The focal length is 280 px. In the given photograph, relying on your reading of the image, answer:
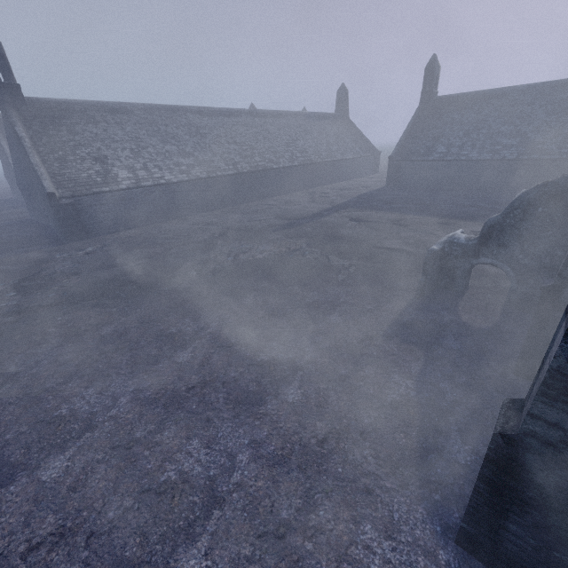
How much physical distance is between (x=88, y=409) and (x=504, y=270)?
12172 mm

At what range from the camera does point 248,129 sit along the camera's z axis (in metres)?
32.1

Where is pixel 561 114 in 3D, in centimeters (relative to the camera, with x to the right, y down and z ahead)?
(2431, -1482, 2489)

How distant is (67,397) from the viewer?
268 inches

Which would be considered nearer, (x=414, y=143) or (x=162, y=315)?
(x=162, y=315)

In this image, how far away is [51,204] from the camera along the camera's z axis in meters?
17.9

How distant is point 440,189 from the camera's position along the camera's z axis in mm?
29844

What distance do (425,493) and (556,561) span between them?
1696mm

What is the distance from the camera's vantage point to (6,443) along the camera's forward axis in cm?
579

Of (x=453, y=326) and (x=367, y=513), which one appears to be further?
(x=453, y=326)

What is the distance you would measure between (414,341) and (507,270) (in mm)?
4066

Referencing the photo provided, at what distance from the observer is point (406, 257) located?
532 inches

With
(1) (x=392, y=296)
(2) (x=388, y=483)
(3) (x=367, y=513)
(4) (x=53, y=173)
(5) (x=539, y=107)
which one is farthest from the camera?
(5) (x=539, y=107)

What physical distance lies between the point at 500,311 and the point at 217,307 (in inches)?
371

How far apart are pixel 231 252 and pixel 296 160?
22457 mm

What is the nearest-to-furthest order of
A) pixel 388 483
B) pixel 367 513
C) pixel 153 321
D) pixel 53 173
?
pixel 367 513
pixel 388 483
pixel 153 321
pixel 53 173

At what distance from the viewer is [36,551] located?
4168 mm

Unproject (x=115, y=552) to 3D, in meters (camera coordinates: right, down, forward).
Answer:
(-2.43, 3.88, 4.11)

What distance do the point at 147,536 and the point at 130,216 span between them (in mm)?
21807

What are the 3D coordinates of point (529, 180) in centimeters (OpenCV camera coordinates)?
(2189, -922, 2533)

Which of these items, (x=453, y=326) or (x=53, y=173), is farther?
(x=53, y=173)

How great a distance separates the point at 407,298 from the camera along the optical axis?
33.2 feet

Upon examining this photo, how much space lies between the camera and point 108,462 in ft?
17.4
